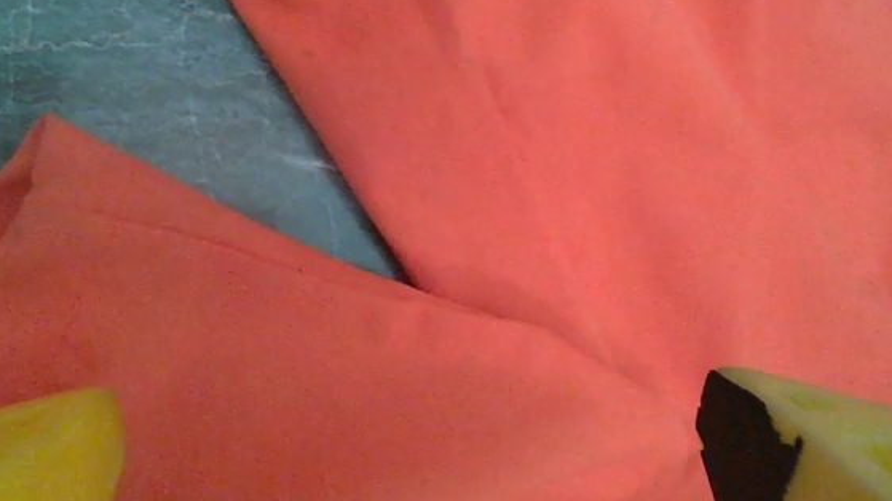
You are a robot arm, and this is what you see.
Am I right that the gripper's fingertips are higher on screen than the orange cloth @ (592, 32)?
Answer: No.
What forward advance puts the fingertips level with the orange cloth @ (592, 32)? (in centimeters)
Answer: 12 centimeters.
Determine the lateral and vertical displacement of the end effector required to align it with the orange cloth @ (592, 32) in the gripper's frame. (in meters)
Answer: The in-plane displacement from the gripper axis to the orange cloth @ (592, 32) amounts to 0.05 meters right and 0.03 meters up.
